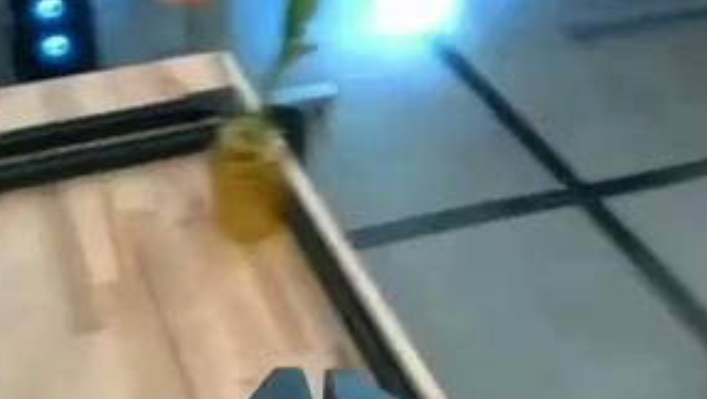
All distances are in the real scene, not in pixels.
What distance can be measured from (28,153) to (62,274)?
16.6 cm

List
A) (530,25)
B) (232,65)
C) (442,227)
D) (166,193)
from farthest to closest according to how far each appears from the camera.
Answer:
(530,25) > (442,227) > (232,65) > (166,193)

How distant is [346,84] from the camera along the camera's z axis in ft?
8.31

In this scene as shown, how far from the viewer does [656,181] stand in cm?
227.1

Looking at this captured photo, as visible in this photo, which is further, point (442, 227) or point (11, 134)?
point (442, 227)

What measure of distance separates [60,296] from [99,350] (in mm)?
72

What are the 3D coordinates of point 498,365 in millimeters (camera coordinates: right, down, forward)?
(302, 353, 1718)

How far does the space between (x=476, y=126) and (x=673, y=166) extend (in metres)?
0.54

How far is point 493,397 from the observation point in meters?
1.65

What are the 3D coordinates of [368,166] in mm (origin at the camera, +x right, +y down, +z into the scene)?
(33, -88, 2226)

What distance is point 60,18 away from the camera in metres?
2.27

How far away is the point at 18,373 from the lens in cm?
57.7

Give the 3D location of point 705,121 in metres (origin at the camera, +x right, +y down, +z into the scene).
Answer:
(1.020, -0.220, 2.512)

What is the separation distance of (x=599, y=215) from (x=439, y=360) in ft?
2.23

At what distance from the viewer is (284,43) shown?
568 millimetres

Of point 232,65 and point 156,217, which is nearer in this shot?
point 156,217

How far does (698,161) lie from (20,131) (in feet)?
6.64

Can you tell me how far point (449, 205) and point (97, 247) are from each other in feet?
4.93

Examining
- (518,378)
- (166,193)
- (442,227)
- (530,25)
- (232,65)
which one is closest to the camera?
(166,193)

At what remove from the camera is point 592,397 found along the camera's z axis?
5.487ft

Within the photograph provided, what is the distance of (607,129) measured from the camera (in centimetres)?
244.4

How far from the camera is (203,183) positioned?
2.542 ft

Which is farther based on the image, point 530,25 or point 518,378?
point 530,25
